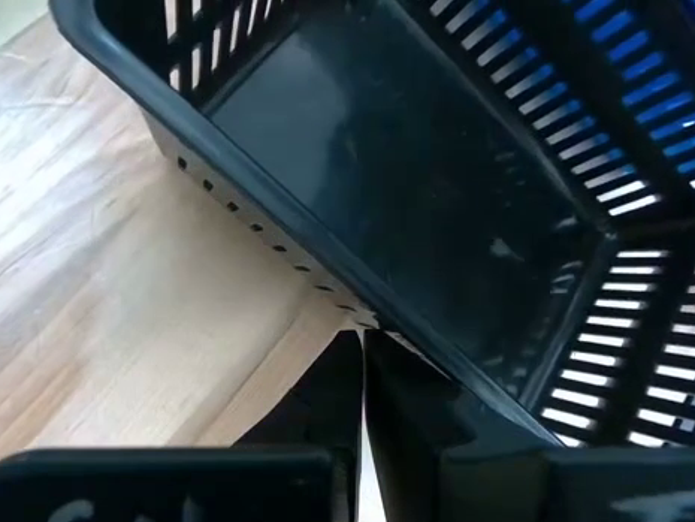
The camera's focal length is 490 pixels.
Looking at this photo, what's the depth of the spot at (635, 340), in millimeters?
151 mm.
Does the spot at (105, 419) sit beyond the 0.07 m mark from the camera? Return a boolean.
true
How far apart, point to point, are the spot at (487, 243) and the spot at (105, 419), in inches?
It comes to 4.9 in.
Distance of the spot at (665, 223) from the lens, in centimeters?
Around 16.8 cm.
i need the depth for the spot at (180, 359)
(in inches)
It's about 4.7 in away.
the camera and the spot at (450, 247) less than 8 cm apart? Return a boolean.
false
